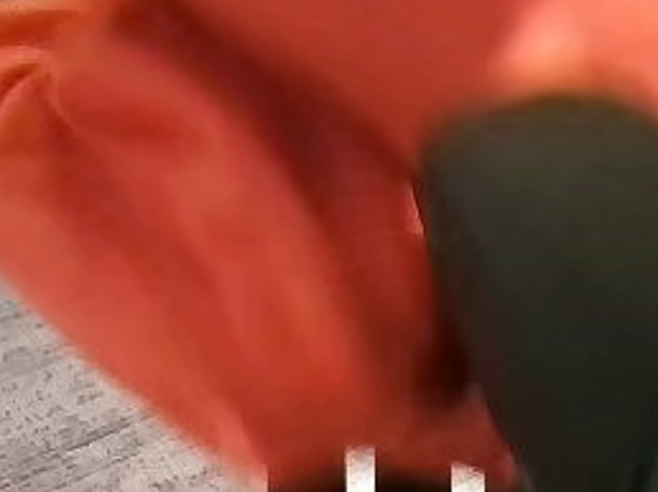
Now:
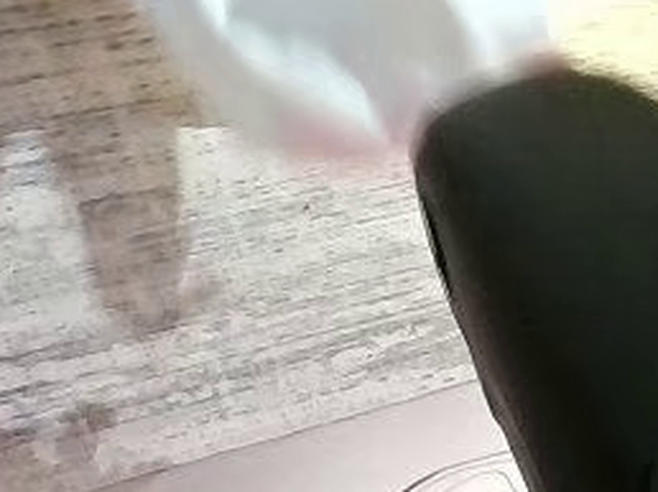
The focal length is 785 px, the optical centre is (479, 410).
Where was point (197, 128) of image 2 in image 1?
hidden
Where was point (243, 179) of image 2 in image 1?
hidden
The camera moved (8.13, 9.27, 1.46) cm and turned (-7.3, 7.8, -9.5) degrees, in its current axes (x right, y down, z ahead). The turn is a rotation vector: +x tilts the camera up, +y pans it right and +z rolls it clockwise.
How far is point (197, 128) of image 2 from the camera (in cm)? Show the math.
Match in image 1: hidden, so can't triangulate
Estimated depth ≈ 89.6 cm
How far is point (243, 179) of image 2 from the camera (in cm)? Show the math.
Match in image 1: hidden, so can't triangulate
Estimated depth ≈ 96.6 cm
